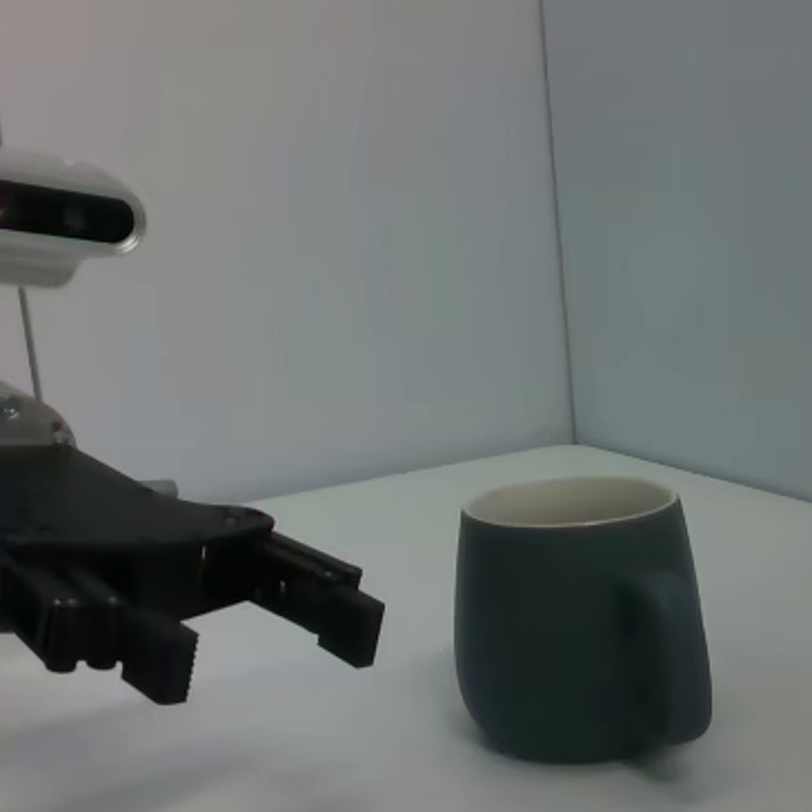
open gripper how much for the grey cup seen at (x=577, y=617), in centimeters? It's about 9.1 cm across.
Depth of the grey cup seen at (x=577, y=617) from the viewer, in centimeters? The grey cup seen at (x=577, y=617) sits about 46.7 cm away.
